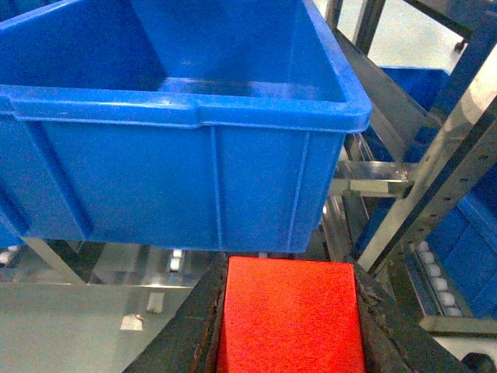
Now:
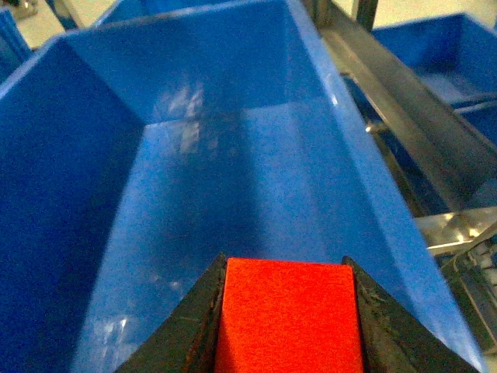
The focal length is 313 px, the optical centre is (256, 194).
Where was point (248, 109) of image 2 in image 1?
[252, 81]
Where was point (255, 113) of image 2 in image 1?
[257, 86]
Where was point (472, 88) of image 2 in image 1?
hidden
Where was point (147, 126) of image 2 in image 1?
[168, 77]
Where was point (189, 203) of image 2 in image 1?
hidden
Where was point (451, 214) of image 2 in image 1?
[395, 164]
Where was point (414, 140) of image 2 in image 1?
[379, 123]
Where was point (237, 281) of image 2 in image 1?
moved
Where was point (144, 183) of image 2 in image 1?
hidden
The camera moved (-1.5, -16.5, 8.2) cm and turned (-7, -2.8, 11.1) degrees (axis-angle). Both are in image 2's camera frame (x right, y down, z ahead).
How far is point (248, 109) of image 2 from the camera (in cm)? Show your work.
In image 1: (252, 81)
Lens distortion: small
Without the rotation = (252, 81) rotated by (7, 2.8, -11.1) degrees = (241, 38)
Disparity in y = 38 − 109 = -71 px
Pixels from centre = 38 − 194 = -156 px
Depth = (focal length × move down − pixels from centre × move ahead) ÷ disparity = (313 × (-16.5) − (-156) × 8.2) ÷ (-71) = (-5164.5 − (-1279.2)) ÷ (-71) = -3885.3 ÷ (-71) = 54.7 cm
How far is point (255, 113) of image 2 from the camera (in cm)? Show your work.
In image 1: (257, 86)
Lens distortion: small
Without the rotation = (257, 86) rotated by (7, 2.8, -11.1) degrees = (247, 42)
Disparity in y = 42 − 113 = -71 px
Pixels from centre = 42 − 194 = -152 px
Depth = (focal length × move down − pixels from centre × move ahead) ÷ disparity = (313 × (-16.5) − (-152) × 8.2) ÷ (-71) = (-5164.5 − (-1246.4)) ÷ (-71) = -3918.1 ÷ (-71) = 55.2 cm
